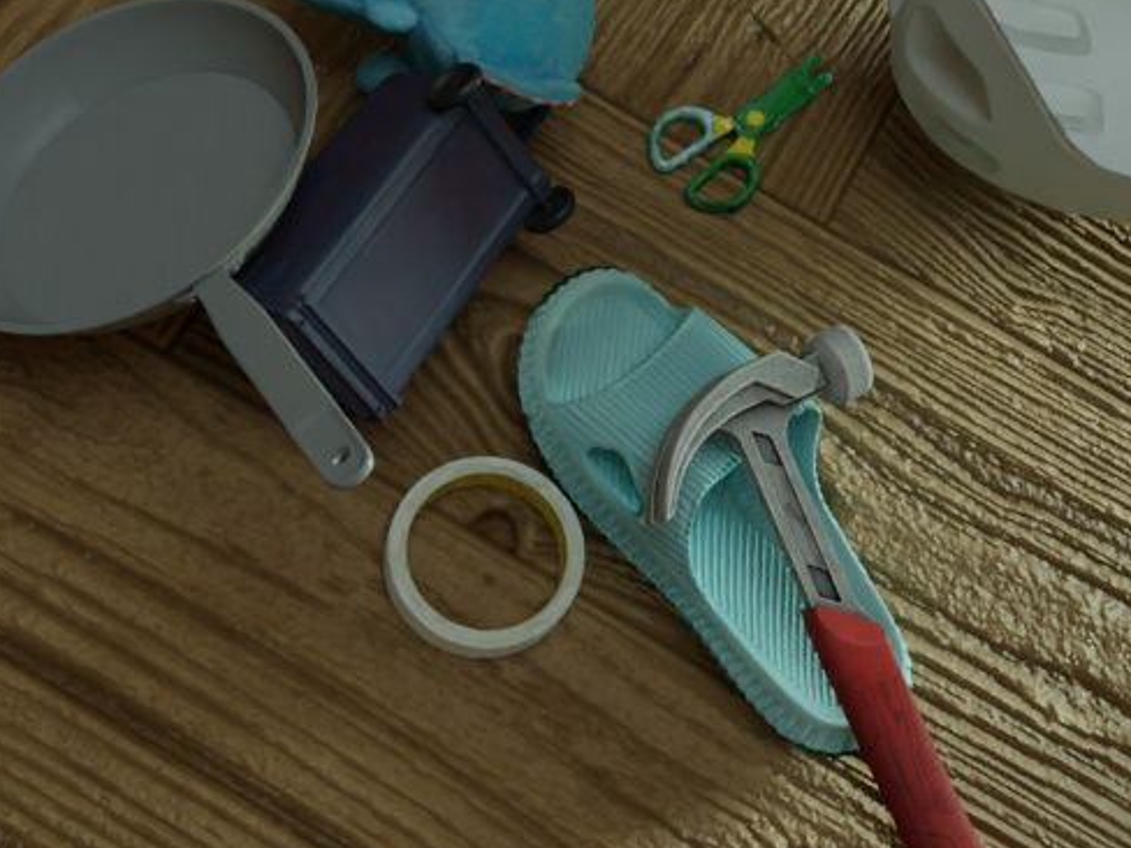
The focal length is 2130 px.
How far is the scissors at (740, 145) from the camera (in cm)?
117.7
